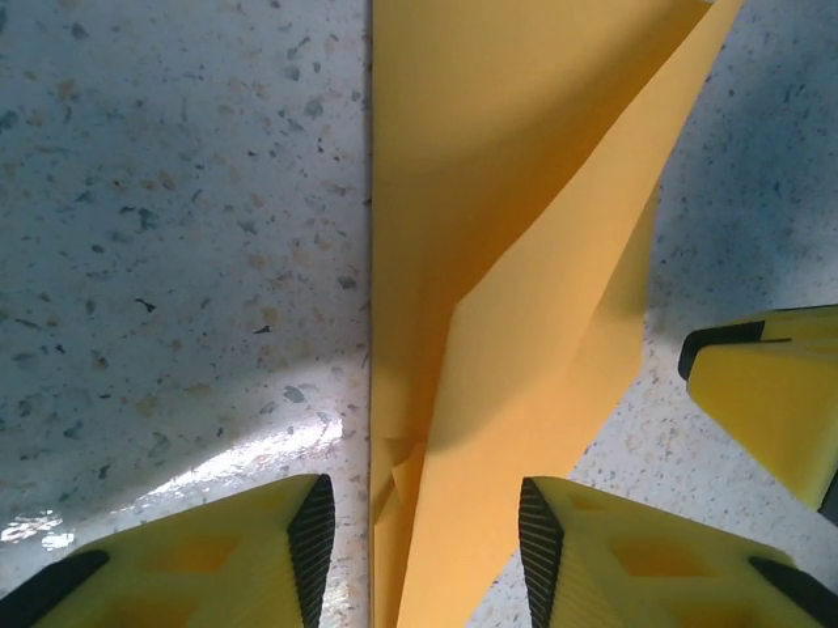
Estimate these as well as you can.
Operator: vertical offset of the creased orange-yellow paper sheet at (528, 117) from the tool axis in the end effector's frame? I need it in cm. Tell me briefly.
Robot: Move the gripper 5.9 centimetres up.
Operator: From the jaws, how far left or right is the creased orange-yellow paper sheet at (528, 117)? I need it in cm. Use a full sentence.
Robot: To be in line with the creased orange-yellow paper sheet at (528, 117), the fingertips should slide 2.4 centimetres right.
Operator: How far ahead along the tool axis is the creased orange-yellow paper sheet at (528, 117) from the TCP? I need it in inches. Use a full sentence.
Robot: Along the gripper's pointing direction, the creased orange-yellow paper sheet at (528, 117) lies ahead of the fingertips by 2.5 inches.
